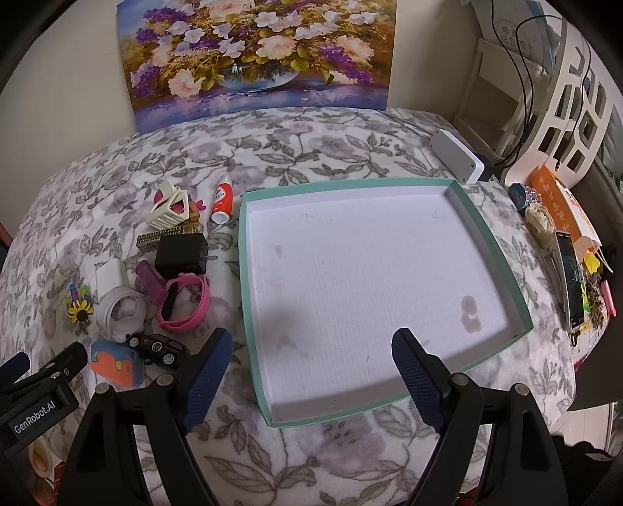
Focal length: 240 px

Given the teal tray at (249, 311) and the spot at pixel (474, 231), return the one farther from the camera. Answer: the spot at pixel (474, 231)
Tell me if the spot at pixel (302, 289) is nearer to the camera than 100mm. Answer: no
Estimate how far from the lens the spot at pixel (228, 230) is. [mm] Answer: 263mm
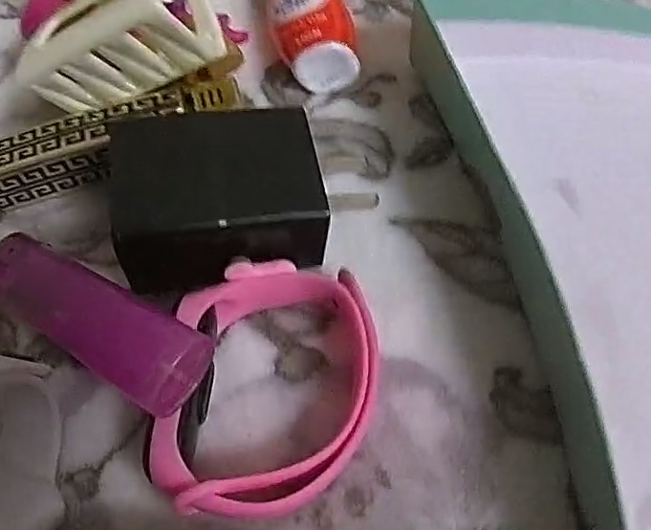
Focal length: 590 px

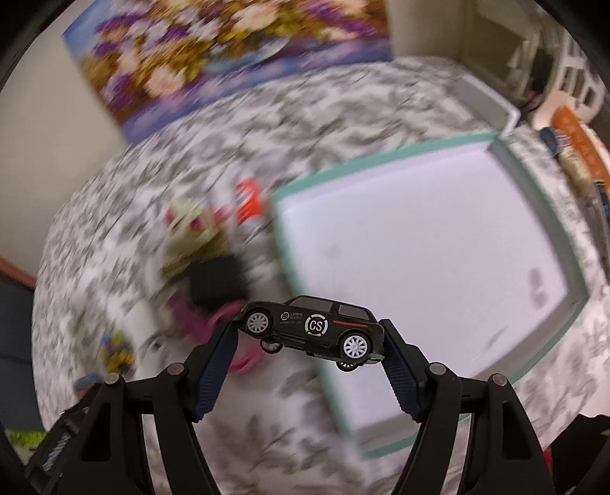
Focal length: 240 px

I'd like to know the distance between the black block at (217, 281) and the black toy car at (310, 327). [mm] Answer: 116mm
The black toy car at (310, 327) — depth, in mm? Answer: 98mm
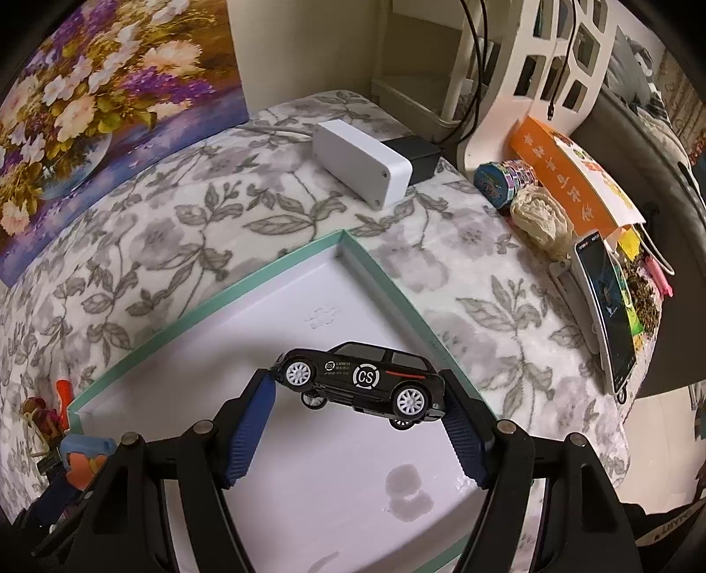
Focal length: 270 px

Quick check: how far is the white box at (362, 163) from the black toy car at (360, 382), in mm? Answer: 195mm
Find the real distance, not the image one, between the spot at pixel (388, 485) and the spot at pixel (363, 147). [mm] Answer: 265mm
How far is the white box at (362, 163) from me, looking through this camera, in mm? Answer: 218mm
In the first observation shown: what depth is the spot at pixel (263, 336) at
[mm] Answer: 204mm
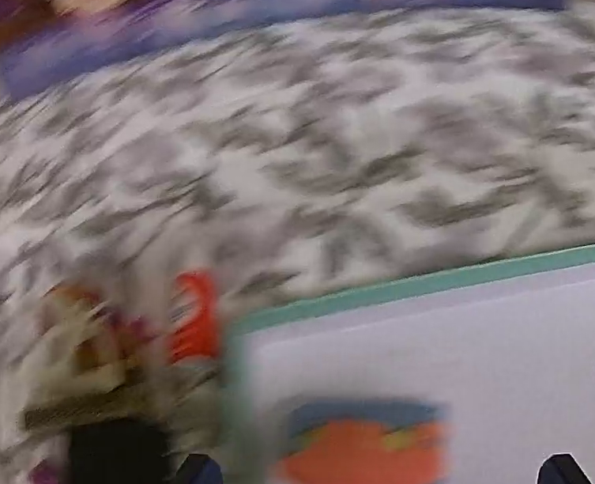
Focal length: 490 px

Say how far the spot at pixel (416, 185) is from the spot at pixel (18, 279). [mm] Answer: 282mm
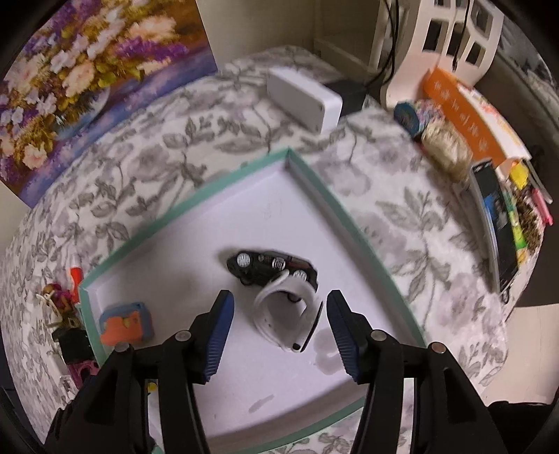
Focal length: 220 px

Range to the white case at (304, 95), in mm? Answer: 204mm
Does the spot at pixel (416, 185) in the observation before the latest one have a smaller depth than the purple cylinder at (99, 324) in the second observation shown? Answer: no
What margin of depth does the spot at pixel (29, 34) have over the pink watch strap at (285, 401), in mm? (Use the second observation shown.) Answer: 35mm
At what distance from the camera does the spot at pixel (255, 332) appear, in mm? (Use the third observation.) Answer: 100mm
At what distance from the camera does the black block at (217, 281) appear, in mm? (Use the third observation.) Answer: 186mm
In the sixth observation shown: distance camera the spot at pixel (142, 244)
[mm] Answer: 191mm
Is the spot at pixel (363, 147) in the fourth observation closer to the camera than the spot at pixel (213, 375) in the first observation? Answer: no
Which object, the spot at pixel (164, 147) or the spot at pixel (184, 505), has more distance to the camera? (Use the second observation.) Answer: the spot at pixel (164, 147)
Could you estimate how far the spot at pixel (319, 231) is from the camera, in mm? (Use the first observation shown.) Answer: 261mm
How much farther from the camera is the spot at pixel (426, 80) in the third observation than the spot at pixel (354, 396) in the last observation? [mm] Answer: 129mm
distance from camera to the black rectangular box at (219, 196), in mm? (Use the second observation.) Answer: 135mm
